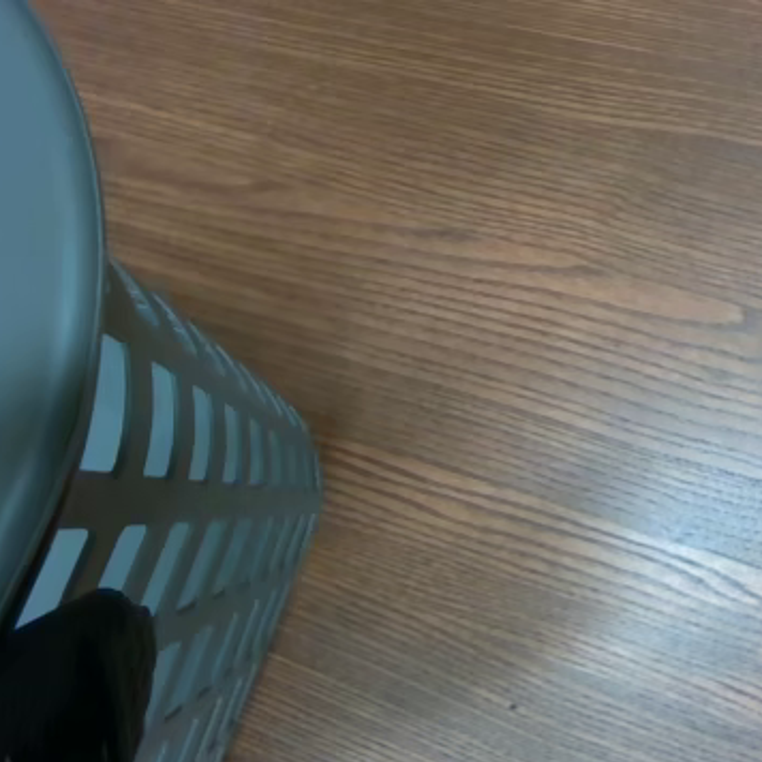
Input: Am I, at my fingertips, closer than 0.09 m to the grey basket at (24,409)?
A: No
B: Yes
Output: B: Yes
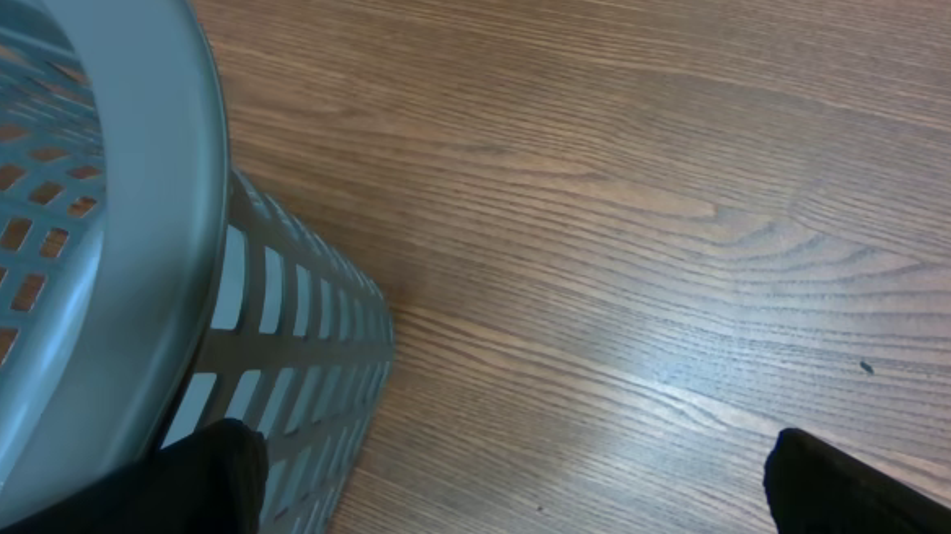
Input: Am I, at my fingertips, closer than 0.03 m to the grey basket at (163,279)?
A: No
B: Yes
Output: A: No
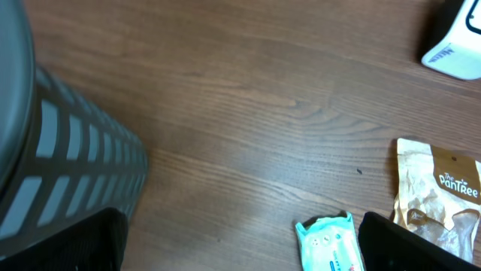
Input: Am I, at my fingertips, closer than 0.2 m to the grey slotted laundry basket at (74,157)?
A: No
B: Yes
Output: B: Yes
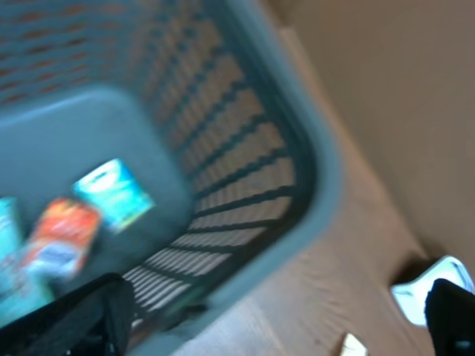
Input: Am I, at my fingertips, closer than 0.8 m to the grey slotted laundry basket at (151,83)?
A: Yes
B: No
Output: A: Yes
